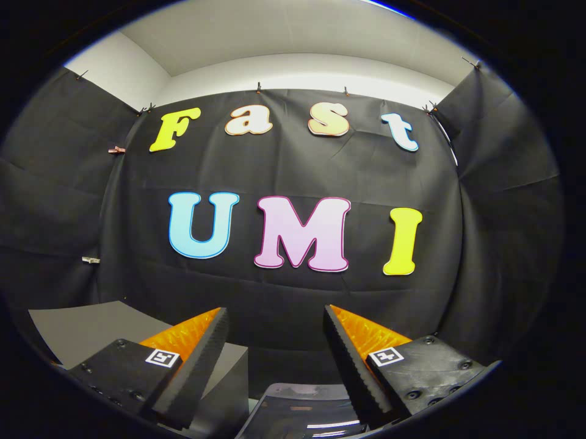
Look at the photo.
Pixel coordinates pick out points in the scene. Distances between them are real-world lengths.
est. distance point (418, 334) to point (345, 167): 94.3 cm
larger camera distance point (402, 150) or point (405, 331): point (402, 150)
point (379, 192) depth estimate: 76.5 cm
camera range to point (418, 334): 63.8 cm
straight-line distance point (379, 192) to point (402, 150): 30.7 cm
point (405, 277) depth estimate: 70.2 cm
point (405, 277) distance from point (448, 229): 34.2 cm
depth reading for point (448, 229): 72.3 cm
